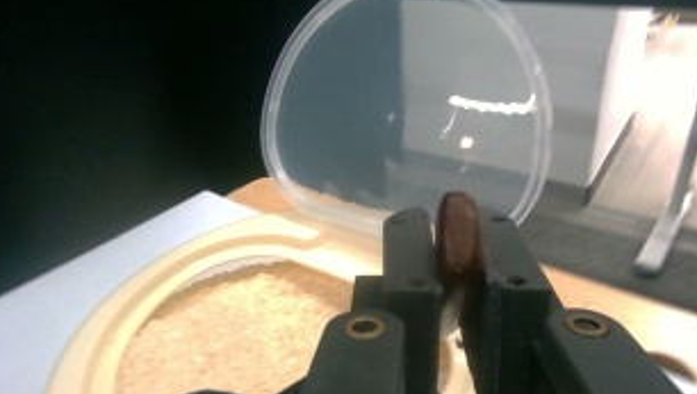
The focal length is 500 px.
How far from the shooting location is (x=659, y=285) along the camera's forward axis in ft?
4.205

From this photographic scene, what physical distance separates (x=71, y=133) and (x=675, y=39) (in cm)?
251.6

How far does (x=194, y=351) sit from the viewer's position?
0.225m

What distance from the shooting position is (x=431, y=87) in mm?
237

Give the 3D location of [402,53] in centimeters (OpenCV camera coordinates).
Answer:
(2.7, -7.1, 24.7)

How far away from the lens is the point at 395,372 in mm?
61

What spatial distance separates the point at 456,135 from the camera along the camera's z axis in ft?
0.751

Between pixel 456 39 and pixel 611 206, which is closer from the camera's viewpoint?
pixel 456 39

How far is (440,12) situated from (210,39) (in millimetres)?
1076

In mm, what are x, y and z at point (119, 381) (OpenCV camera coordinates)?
(-93, 76, 209)

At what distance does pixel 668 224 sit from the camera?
1.523 m

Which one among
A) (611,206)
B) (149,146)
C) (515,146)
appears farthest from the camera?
(611,206)

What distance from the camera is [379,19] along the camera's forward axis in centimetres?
25.4

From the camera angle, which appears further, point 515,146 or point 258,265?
point 258,265

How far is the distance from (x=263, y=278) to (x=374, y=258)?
0.210 feet

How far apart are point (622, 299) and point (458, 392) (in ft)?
1.103

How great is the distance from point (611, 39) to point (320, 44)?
1.446m

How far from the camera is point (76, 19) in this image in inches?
38.95

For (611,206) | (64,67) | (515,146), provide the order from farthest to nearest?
(611,206), (64,67), (515,146)

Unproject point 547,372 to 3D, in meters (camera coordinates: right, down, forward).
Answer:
(0.028, 0.025, 0.066)

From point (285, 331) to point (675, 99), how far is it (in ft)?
9.067

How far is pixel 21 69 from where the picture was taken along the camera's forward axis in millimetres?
950

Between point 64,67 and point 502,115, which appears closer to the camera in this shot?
point 502,115
